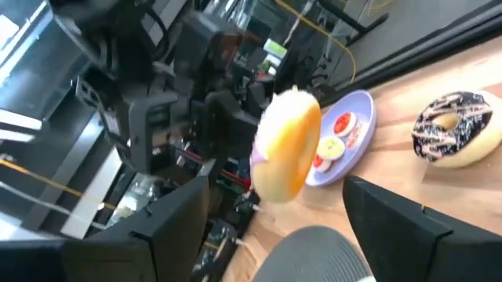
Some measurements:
Q: Which side of the frame, left or right, is free of the chocolate donut seen at (x=452, y=146)?
(1) right (2) left
A: (2) left
Q: Which of the image's two halves, left or right, should you print if you want the chocolate donut seen at (x=452, y=146) out of the print?
(1) left (2) right
A: (1) left
